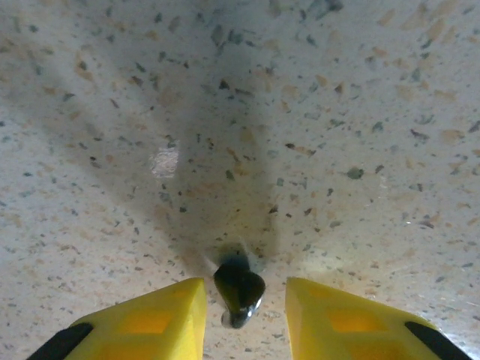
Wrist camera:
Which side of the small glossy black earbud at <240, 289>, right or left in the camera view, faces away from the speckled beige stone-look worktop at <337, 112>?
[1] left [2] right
[1] left

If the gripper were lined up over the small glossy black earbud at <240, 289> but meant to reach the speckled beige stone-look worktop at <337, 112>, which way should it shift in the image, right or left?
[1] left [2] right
[2] right

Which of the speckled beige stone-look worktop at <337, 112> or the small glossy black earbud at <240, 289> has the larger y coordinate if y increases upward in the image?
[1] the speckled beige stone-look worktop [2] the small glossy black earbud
[1] the speckled beige stone-look worktop

